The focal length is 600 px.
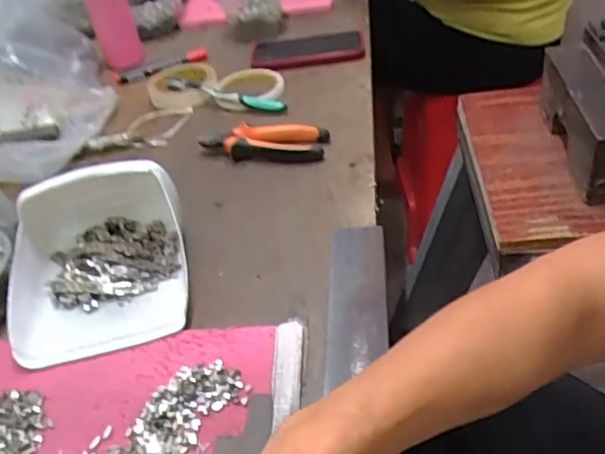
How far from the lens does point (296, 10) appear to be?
3.463ft

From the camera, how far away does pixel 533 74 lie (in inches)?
53.29

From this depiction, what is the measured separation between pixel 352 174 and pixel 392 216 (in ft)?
3.468

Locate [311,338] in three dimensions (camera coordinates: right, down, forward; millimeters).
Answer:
(8, 91, 487)

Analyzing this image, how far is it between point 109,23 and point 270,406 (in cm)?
71.1

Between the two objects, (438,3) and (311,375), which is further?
(438,3)

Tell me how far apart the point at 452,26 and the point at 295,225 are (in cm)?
80.4

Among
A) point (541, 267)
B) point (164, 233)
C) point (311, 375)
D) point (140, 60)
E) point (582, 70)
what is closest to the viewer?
point (541, 267)

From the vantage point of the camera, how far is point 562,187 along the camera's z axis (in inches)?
24.93

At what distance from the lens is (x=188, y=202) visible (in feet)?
2.109

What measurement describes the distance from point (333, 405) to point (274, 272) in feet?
0.754

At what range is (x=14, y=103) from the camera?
0.819m

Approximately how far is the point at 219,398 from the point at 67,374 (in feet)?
0.430

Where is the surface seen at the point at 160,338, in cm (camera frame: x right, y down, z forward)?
(-11.7, 9.2, 49.5)

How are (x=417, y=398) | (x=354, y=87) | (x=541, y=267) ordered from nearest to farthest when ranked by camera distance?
(x=417, y=398)
(x=541, y=267)
(x=354, y=87)

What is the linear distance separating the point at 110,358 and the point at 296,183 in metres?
0.271

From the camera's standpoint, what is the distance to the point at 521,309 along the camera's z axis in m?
0.356

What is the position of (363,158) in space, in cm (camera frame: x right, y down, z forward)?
(6.8, -7.6, 66.8)

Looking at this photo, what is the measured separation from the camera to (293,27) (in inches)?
40.87

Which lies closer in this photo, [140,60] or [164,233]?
[164,233]

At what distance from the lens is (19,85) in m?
0.835

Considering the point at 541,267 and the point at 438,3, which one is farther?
the point at 438,3

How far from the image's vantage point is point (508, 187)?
65.0 cm
